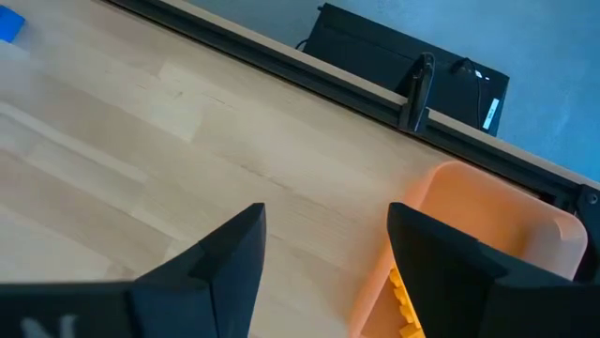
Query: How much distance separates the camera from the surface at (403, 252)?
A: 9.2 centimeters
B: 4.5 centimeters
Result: A: 9.2 centimeters
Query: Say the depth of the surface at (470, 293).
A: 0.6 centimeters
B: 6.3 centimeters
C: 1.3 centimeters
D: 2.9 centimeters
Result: B: 6.3 centimeters
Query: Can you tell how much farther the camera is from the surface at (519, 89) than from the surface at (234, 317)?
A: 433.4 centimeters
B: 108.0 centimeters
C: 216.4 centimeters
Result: B: 108.0 centimeters
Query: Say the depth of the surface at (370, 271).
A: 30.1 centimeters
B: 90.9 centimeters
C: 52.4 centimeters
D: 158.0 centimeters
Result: A: 30.1 centimeters
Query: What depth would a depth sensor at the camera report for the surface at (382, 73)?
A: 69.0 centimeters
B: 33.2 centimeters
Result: A: 69.0 centimeters
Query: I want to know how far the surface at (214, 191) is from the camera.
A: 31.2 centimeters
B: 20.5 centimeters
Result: A: 31.2 centimeters
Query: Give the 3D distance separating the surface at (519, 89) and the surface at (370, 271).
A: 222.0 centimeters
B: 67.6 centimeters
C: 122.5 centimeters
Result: C: 122.5 centimeters
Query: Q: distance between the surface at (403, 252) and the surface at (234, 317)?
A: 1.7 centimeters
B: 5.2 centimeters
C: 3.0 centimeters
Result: B: 5.2 centimeters
